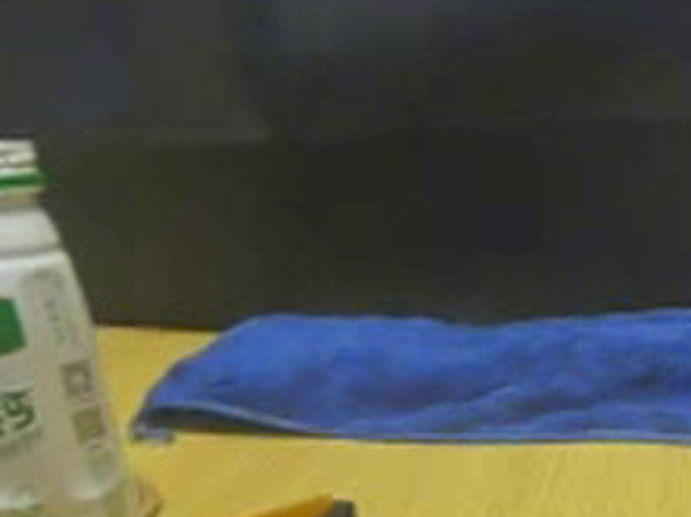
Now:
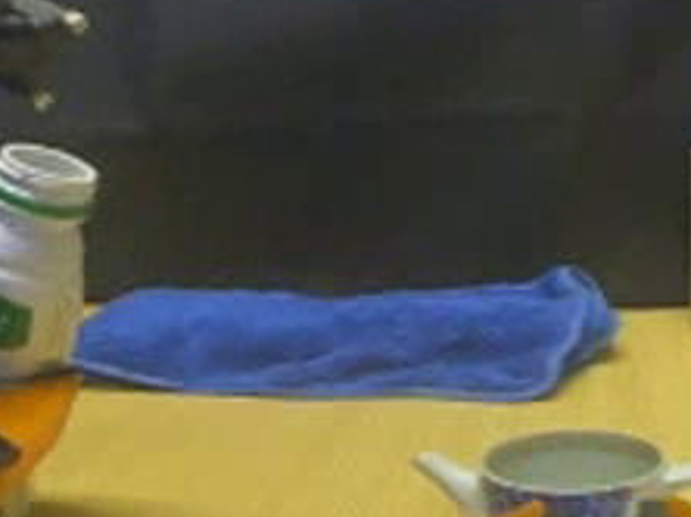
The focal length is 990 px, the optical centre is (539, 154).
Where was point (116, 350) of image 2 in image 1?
[244, 389]
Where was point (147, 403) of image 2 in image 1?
[284, 451]
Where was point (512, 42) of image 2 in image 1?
[678, 41]
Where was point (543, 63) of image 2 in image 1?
out of view
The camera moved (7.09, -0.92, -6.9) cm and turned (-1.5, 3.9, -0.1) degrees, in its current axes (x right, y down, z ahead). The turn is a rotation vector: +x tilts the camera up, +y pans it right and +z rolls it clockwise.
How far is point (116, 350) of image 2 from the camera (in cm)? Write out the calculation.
Match in image 1: (244, 389)
Lens distortion: too large to triangulate
Estimated depth ≈ 55.2 cm
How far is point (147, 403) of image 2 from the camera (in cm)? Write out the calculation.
Match in image 1: (284, 451)
Lens distortion: too large to triangulate
Estimated depth ≈ 53.2 cm
